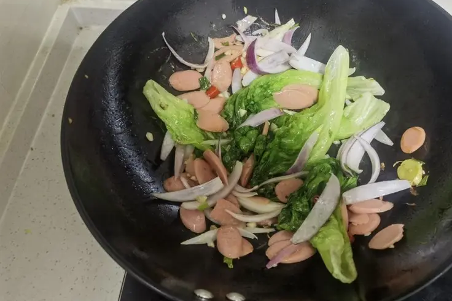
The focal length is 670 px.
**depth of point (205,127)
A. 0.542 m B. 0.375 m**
A.

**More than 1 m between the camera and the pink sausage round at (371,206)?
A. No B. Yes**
A.

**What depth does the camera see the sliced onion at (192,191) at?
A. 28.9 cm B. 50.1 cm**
B.

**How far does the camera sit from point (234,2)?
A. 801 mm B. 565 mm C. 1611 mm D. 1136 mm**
B.

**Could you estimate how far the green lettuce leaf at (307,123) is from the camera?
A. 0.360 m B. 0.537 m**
B.

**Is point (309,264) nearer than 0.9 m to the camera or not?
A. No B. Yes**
B.

